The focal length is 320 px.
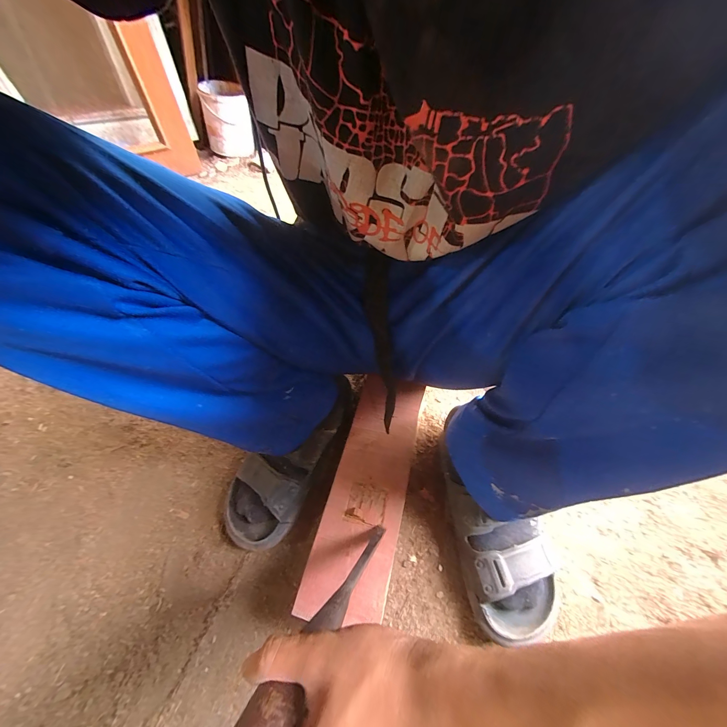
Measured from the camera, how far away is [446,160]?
15.9 centimetres

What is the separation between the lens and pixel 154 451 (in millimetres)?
525

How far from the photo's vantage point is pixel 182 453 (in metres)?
0.520

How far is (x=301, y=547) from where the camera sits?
0.429m

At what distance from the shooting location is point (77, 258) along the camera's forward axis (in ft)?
0.558

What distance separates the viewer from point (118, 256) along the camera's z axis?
0.603ft

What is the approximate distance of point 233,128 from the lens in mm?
1233

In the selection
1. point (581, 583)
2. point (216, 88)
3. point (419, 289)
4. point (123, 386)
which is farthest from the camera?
point (216, 88)

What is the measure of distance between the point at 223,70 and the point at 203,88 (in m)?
0.116

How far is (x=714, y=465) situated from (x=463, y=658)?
16.2 cm

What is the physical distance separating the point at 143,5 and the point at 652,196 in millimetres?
308

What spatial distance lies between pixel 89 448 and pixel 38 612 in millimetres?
231

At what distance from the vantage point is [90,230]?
17.2cm

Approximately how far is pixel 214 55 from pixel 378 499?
165.7 centimetres

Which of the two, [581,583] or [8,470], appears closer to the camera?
[581,583]

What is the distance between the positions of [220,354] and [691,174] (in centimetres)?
29.1

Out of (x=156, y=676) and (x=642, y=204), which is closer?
(x=642, y=204)

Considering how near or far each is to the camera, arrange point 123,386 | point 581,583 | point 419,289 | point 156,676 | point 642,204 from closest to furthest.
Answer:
point 642,204 < point 123,386 < point 419,289 < point 156,676 < point 581,583

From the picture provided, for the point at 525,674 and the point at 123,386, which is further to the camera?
the point at 123,386

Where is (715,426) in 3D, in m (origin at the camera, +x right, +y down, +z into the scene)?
(0.169, 0.030, 0.153)

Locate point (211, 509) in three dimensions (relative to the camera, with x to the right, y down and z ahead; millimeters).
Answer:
(-223, 214, 464)

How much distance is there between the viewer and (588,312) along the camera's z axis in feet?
0.565

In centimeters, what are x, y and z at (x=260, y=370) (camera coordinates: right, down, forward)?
(-10.6, 0.7, 32.4)
